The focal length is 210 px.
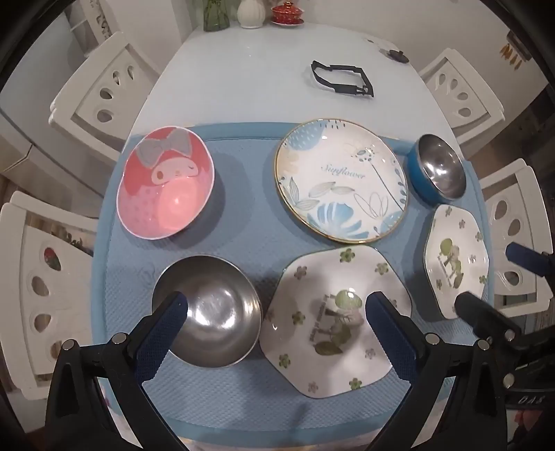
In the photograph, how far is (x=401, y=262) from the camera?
27.3cm

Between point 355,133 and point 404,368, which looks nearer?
point 404,368

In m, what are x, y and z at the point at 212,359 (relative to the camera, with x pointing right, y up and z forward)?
(-0.065, -0.134, 0.187)

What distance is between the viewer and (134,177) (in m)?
0.231

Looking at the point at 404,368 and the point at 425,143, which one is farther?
the point at 425,143

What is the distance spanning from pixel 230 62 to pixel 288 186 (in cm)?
38.1

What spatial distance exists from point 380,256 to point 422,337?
19.5 cm

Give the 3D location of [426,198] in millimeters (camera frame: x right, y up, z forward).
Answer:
(264, 56, 301)

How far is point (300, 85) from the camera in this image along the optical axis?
0.370m

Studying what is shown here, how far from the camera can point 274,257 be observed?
0.266 meters

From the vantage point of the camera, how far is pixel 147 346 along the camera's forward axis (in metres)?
0.066

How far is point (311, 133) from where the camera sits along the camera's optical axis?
1.007 ft

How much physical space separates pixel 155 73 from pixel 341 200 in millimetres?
634

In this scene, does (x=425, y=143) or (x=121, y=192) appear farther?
(x=425, y=143)

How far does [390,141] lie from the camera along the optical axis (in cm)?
32.2

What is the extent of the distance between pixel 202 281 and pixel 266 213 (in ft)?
0.397

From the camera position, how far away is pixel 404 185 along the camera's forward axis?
0.280 metres
